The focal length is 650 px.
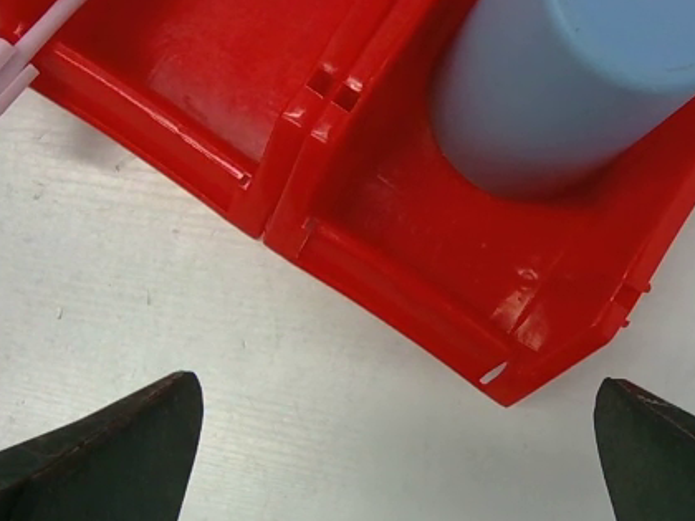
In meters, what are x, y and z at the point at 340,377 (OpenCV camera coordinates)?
(-0.003, 0.052, 0.288)

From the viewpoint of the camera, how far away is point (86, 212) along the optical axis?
0.294 m

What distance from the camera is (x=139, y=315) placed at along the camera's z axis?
0.292 m

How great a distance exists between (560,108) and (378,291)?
0.099 metres

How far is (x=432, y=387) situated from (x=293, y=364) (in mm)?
63

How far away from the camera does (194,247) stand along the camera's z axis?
0.292 m

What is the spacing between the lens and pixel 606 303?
20.9 centimetres

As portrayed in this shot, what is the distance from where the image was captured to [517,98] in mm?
198

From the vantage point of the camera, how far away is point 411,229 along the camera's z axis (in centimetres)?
28.6

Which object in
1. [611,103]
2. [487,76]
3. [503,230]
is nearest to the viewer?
[611,103]

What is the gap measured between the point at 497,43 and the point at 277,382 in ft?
0.555

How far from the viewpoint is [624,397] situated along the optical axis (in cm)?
12.4

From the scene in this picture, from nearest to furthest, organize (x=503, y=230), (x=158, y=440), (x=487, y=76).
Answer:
(x=158, y=440) < (x=487, y=76) < (x=503, y=230)

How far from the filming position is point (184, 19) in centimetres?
29.2

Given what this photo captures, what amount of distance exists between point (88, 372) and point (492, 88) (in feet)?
0.680

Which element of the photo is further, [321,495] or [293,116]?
[321,495]

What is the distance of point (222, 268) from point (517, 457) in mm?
156

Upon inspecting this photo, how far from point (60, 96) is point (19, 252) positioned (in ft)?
0.248

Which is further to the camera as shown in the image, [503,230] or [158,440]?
[503,230]

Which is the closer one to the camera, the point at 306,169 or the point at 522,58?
the point at 522,58

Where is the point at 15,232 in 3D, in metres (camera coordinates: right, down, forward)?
(-0.142, -0.011, 0.295)

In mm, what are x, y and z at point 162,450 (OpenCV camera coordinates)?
(-35, 37, 127)

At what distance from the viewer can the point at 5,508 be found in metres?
0.079
